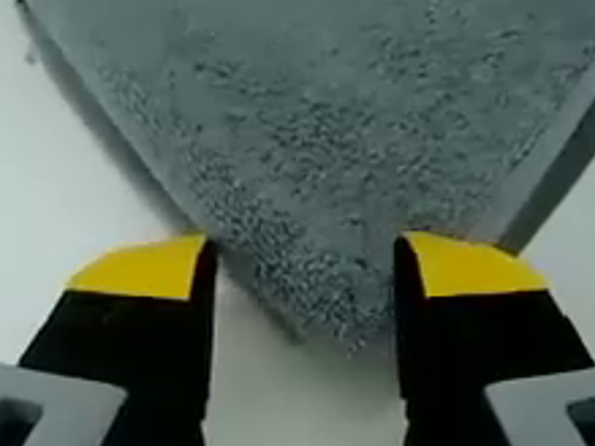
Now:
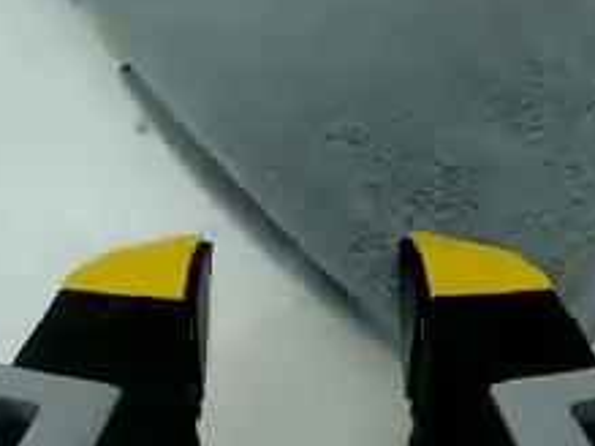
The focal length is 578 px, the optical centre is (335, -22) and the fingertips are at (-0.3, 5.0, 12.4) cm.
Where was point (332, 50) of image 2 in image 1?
out of view
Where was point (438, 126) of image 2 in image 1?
[313, 66]
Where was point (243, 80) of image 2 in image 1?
[129, 12]
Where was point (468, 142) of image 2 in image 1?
[341, 82]
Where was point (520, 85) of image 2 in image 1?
[409, 32]
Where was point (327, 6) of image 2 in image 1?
out of view
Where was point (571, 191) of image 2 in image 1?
[454, 142]
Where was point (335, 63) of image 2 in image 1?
out of view
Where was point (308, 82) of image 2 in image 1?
[186, 16]
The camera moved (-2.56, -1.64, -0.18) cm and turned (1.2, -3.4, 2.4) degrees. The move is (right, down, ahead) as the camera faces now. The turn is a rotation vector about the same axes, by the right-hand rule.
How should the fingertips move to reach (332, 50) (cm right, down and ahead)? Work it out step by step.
Match in image 1: out of view, so can't triangulate
Estimated depth ≈ 19.0 cm
Right of the camera = (x - centre x) * depth / focal length = (332 - 335) * 19.0 / 578 = -0.1 cm
Down from the camera = (y - centre y) * depth / focal length = (50 - (-22)) * 19.0 / 578 = 2.4 cm
From the fingertips = (right, down, depth) - fingertips = (-0.1, 2.4, 19.0) - (-0.3, 5.0, 12.4) = (0.2, -2.6, 6.6) cm
Between the fingers? no
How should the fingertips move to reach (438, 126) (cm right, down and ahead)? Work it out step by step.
Match in image 1: (313, 66)
Lens distortion: small
With the camera's turn undone = (313, 66) rotated by (-1.2, 3.4, -2.4) degrees = (351, 79)
Shift in x = 351 - 438 = -87 px
Pixels from centre = 351 - 335 = 16 px
Depth = (focal length * move right - pixels from centre * move ahead) / shift = (578 * (-2.56) - 16 * (-0.18)) / (-87) = (-1479.68 - (-2.88)) / (-87) = -1476.8 / (-87) = 17.0 cm
Right of the camera ≈ 3.2 cm
Down from the camera ≈ 4.5 cm
From the fingertips = (right, down, depth) - fingertips = (3.2, 4.5, 17.0) - (-0.3, 5.0, 12.4) = (3.5, -0.5, 4.6) cm
Between the fingers? no
